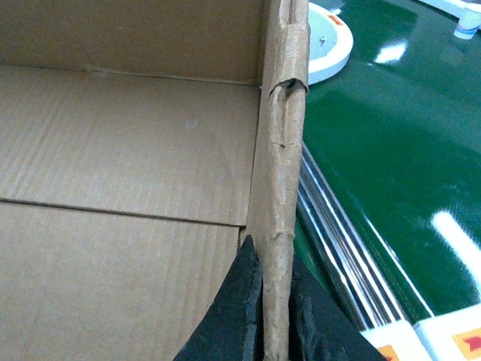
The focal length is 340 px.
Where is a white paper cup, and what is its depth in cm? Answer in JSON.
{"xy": [468, 19], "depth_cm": 101.2}
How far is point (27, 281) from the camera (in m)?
0.238
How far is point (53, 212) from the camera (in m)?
0.264
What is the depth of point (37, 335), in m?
0.220
